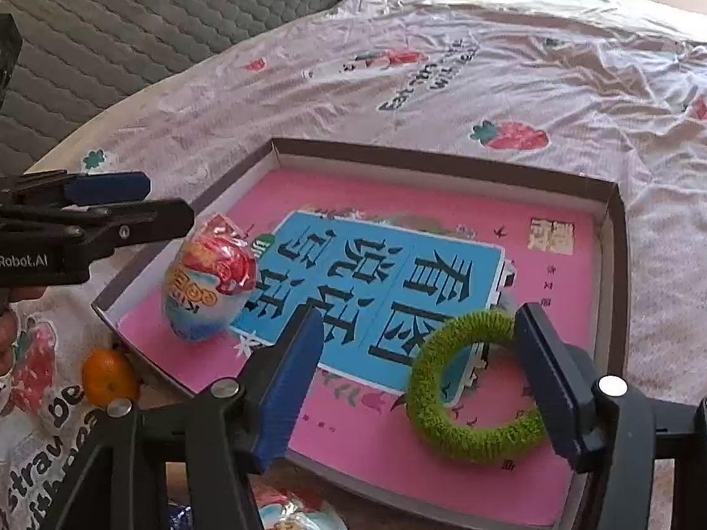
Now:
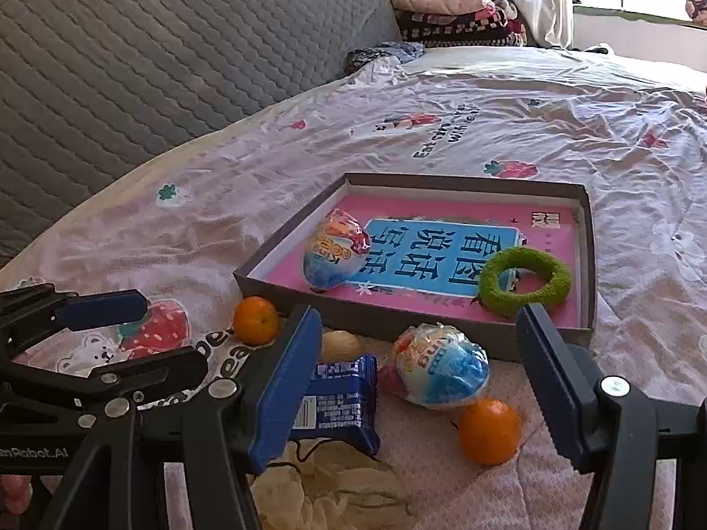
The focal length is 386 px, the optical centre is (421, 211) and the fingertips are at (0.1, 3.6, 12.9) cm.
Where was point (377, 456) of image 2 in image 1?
out of view
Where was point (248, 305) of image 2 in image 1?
[94, 363]
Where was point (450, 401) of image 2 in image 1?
out of view
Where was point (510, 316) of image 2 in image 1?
[448, 462]
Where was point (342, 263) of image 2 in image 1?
[205, 311]
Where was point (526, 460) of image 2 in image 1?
out of view
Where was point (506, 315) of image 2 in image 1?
[442, 459]
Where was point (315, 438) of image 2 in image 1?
out of view
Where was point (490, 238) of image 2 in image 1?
[455, 265]
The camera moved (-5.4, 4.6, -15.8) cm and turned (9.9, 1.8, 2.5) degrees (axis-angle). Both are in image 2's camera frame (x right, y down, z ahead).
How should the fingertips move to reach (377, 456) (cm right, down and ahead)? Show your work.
Match in image 1: out of view, so can't triangulate
Depth by eye ≈ 19.4 cm
Right of the camera ≈ -2.6 cm
Down from the camera ≈ 14.5 cm
From the fingertips = (right, down, depth) − fingertips = (-2.6, 14.5, 19.4) − (0.1, 3.6, 12.9) = (-2.7, 10.9, 6.5) cm
Between the fingers? no
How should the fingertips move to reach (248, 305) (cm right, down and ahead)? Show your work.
Match in image 1: (94, 363)
Lens distortion: too large to triangulate
Depth by eye ≈ 28.6 cm
Right of the camera ≈ -14.1 cm
Down from the camera ≈ 7.6 cm
From the fingertips = (right, down, depth) − fingertips = (-14.1, 7.6, 28.6) − (0.1, 3.6, 12.9) = (-14.2, 4.0, 15.7) cm
Between the fingers? no
